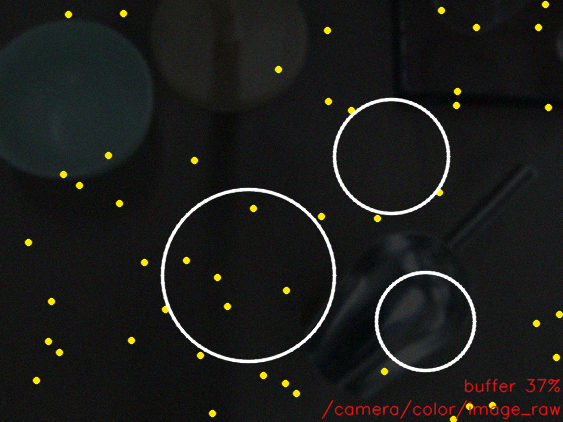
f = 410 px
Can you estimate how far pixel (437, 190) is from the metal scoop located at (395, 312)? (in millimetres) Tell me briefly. Pixel (437, 190) lies at a distance from the metal scoop located at (395, 312) of about 124mm.
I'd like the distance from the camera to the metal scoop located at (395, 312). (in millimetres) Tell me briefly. The camera sees the metal scoop located at (395, 312) at a depth of 334mm.
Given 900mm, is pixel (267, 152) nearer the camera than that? yes
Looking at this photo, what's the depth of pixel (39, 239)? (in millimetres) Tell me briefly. In this image, the depth of pixel (39, 239) is roughly 356mm.
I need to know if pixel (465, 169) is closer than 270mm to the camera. no
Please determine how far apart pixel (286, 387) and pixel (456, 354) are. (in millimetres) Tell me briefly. The distance separating pixel (286, 387) and pixel (456, 354) is roughly 150mm.
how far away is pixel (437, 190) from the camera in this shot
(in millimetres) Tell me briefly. Along the camera's viewing axis, pixel (437, 190) is 380mm out.
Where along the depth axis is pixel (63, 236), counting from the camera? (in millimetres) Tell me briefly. Pixel (63, 236) is at a depth of 358mm.
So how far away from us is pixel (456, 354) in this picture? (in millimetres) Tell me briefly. Pixel (456, 354) sits 354mm from the camera.
